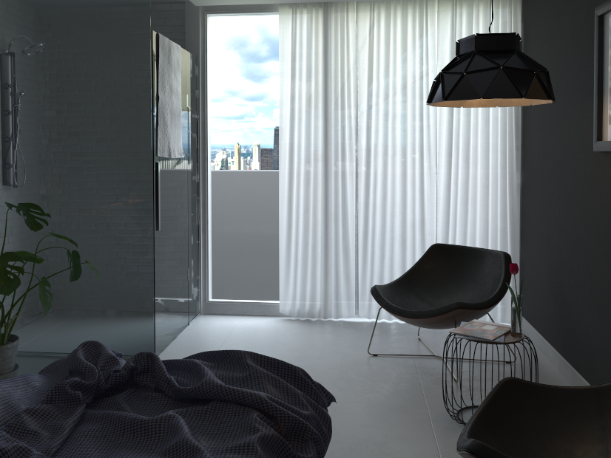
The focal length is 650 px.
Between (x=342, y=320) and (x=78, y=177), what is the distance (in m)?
2.33

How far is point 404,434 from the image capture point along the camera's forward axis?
3181mm

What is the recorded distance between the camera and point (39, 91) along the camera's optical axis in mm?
4085

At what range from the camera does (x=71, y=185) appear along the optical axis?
4.14 m

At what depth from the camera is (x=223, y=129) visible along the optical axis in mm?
5275

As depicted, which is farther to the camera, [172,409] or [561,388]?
[561,388]

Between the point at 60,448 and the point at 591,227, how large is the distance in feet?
9.27

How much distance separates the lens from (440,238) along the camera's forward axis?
5.14 m

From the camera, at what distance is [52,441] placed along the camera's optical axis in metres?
1.85

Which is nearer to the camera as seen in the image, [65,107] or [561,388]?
[561,388]

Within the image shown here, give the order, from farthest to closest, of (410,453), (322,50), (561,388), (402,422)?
(322,50)
(402,422)
(410,453)
(561,388)

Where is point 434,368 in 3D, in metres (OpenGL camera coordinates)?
(0.79, -0.85, -4.14)

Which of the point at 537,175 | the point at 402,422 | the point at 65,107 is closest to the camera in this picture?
the point at 402,422

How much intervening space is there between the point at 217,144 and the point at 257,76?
642 millimetres

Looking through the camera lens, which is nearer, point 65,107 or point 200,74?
point 65,107

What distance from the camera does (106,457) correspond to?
1.77m

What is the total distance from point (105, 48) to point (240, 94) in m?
1.42

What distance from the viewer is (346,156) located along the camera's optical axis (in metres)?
5.12

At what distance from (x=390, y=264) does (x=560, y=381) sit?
1591 millimetres

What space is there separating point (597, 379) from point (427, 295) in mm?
1253

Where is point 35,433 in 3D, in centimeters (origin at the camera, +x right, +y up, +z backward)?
(-77, -59, -189)

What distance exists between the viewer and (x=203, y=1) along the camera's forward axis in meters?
4.81

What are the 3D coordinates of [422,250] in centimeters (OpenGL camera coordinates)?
(90, -16, -510)
